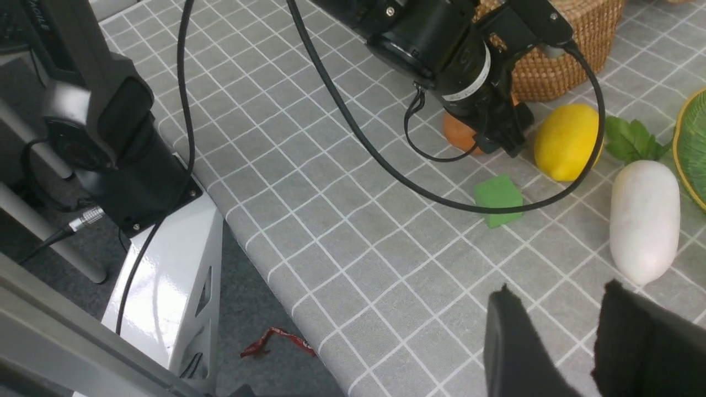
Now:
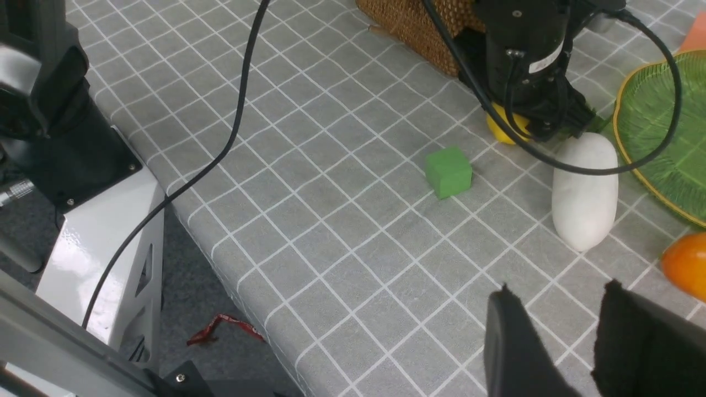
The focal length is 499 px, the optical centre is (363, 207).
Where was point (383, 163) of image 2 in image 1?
[432, 190]
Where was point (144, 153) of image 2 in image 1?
[204, 179]
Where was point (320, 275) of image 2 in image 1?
[371, 303]
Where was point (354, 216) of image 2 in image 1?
[404, 243]
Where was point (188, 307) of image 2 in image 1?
[241, 319]
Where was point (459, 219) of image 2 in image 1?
[511, 248]
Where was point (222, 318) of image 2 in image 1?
[273, 331]
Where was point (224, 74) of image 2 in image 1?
[278, 102]
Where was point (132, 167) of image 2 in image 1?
[193, 194]
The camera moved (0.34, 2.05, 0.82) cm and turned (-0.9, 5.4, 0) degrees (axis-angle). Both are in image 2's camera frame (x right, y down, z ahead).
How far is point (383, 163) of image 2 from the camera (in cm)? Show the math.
In image 1: (432, 190)
Lens distortion: small
With the camera's turn undone = (432, 190) rotated by (0.9, -5.4, 0) degrees = (385, 182)
Shift in y = 182 - 163 = 19 px
Pixels from centre = 182 - 207 = -25 px
Depth = (focal length * move down - pixels from centre * move ahead) / shift = (499 * 2.05 - (-25) * 0.82) / 19 = (1022.95 - (-20.5)) / 19 = 1043.45 / 19 = 54.9 cm
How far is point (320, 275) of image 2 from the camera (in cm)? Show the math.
In image 1: (371, 303)
Lens distortion: small
With the camera's turn undone = (371, 303) rotated by (0.9, -5.4, 0) degrees = (324, 295)
Shift in y = 295 - 275 = 20 px
Pixels from centre = 295 - 207 = 88 px
Depth = (focal length * move down - pixels from centre * move ahead) / shift = (499 * 2.05 - 88 * 0.82) / 20 = (1022.95 - 72.16) / 20 = 950.79 / 20 = 47.5 cm
